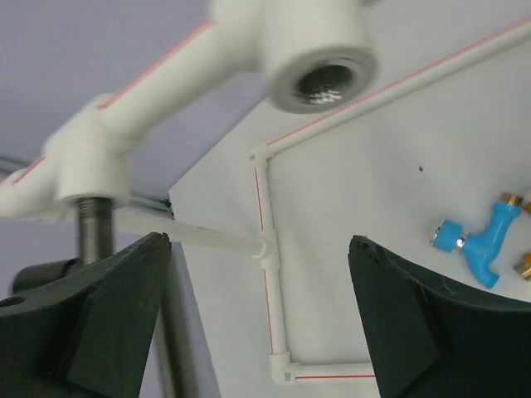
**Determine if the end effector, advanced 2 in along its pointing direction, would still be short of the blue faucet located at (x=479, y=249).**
yes

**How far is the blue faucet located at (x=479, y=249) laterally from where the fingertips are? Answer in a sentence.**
The TCP must translate sideways to align with the blue faucet located at (x=479, y=249), by 245 mm to the right.

